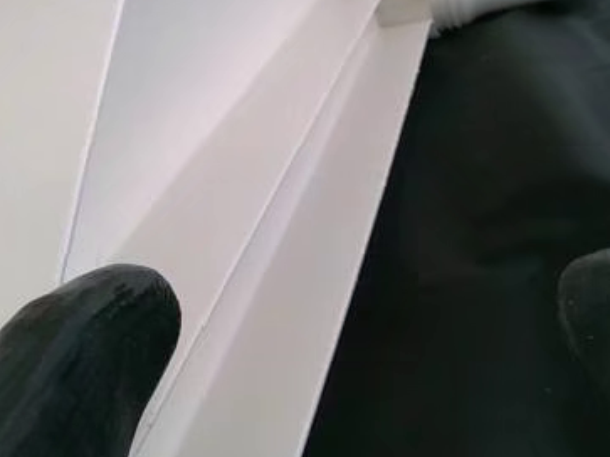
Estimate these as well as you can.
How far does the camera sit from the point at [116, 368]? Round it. 8 cm or so.
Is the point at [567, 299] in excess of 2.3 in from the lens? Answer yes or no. Yes
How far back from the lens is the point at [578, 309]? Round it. It's 10 cm away.
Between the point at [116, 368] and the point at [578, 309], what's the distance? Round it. It's about 7 cm.
